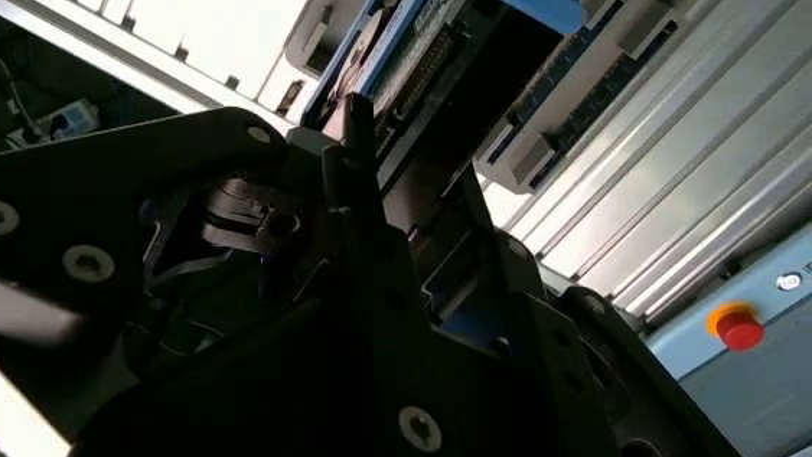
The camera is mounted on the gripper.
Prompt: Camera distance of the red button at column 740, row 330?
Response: It's roughly 42.7 cm from the lens.

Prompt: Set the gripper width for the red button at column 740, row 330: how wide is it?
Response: Best guess: 2.7 cm.

